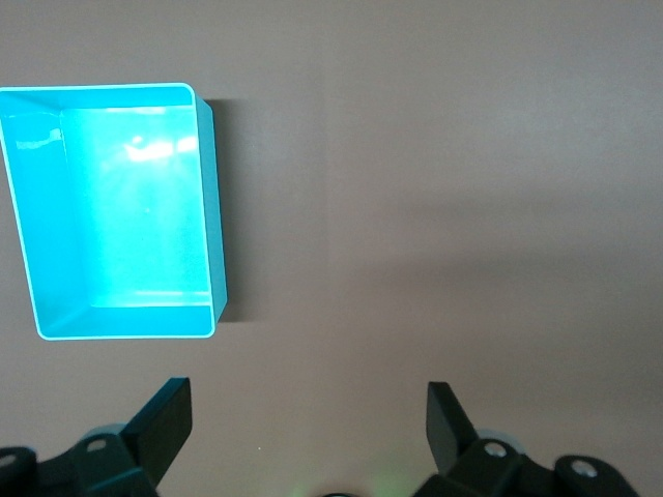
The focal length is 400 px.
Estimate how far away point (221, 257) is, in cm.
59.4
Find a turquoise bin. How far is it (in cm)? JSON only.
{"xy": [111, 165], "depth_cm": 58.2}
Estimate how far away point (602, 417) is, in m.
0.670
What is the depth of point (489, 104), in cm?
56.5
